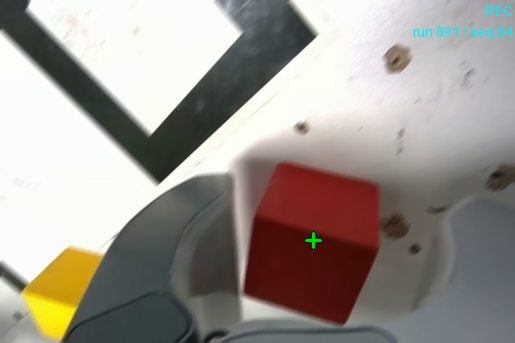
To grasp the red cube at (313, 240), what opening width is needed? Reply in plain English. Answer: Close to 4.0 centimetres.
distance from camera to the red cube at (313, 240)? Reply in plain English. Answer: Estimated at 11.5 centimetres.
